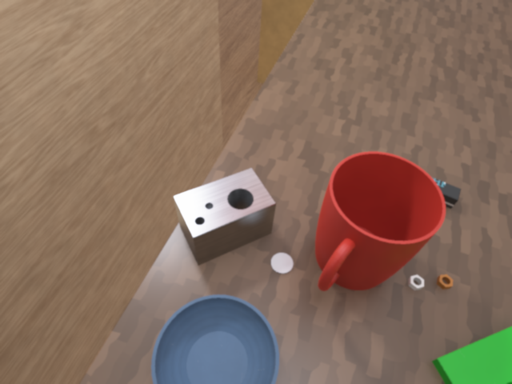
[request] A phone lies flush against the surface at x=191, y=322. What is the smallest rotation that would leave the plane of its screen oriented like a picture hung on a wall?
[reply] 50 deg
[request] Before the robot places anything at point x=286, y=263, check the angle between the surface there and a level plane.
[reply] 0 deg
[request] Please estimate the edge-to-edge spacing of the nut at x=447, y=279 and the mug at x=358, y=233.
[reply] 0.047m
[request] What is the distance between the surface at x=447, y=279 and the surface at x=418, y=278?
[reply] 0.032m
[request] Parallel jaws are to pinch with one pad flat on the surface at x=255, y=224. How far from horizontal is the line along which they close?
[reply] 0 deg
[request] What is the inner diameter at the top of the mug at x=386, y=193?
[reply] 0.089m
